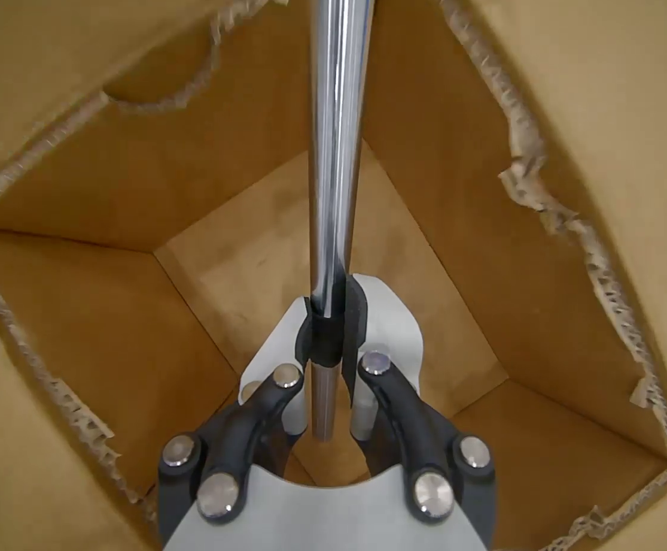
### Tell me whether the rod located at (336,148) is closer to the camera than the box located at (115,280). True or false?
True.

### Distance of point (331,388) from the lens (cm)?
15.1 centimetres.

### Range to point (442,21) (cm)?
12.4 centimetres.

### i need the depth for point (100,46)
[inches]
4.3 inches.

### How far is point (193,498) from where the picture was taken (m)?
0.061 metres.

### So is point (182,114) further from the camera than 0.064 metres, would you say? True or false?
True.

